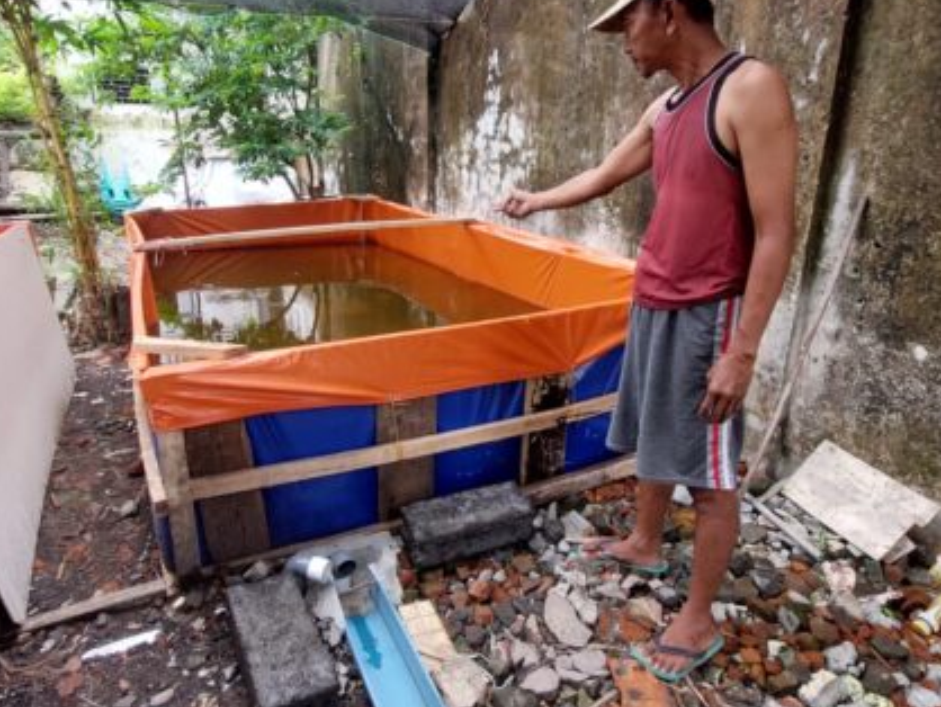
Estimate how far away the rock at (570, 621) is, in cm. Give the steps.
Opposite edges: (547, 592), (584, 646)
Physical span ≈ 19.8 cm
Apparent span = √((584 − 547)² + (646 − 592)²) = 65 px
Focal length ≈ 590 px
Depth = focal length × physical span / apparent span = 590 × 19.8 / 65 = 179.7 cm
